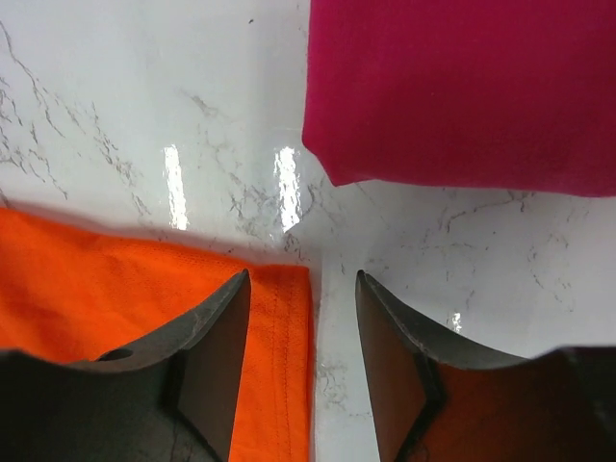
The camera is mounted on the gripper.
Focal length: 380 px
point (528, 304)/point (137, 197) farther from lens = point (137, 197)
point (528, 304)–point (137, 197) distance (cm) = 17.3
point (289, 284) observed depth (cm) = 16.3
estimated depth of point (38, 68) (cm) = 17.7
